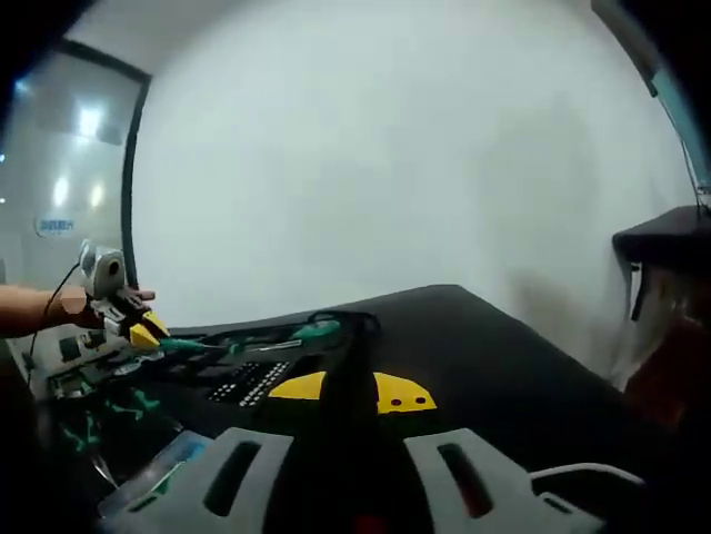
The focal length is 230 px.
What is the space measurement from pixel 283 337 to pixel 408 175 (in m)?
0.46

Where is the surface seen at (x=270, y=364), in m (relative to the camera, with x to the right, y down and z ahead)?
(-0.084, 0.100, 0.216)

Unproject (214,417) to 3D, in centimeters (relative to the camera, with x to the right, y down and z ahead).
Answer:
(-10.0, 11.0, 12.3)

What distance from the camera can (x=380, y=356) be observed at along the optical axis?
19.4 cm

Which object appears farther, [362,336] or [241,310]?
[241,310]

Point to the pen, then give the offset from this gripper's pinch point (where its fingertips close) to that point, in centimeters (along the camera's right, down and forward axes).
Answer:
(184, 345), offset (-28.9, 7.5, 17.3)

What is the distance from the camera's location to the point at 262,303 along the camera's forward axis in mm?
633

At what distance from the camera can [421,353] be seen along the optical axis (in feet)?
0.61

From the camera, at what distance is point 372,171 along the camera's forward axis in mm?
547

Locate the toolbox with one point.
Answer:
[157,476]

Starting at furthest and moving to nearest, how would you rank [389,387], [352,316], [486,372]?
[352,316], [486,372], [389,387]

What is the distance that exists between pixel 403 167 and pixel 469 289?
13.64 inches

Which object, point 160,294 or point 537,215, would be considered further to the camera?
point 160,294

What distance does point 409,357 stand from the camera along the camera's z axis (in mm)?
182

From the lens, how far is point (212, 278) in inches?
25.82

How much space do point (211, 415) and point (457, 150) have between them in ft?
2.19

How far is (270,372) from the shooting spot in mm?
197

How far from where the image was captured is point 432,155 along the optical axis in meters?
0.52

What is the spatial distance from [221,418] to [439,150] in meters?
0.64
